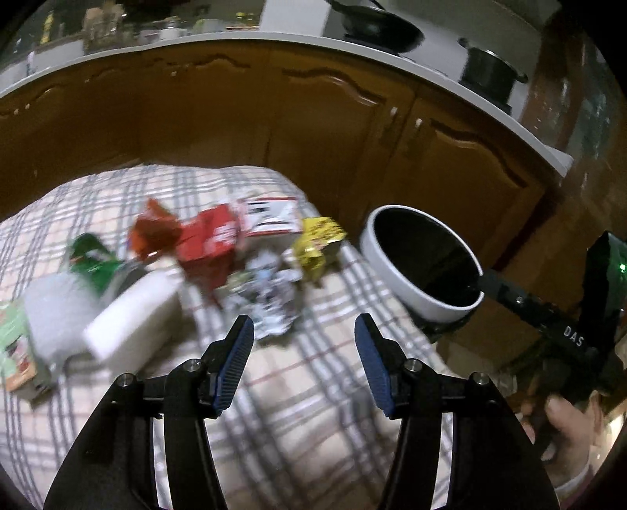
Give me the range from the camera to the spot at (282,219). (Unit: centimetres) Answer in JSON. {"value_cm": 17.6}
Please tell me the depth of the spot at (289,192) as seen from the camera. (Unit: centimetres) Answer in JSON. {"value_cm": 34.5}
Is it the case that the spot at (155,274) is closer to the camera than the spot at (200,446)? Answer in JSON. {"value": false}
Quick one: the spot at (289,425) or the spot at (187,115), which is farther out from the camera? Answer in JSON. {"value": "spot at (187,115)"}
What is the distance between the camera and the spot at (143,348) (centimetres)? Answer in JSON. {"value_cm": 13.1}
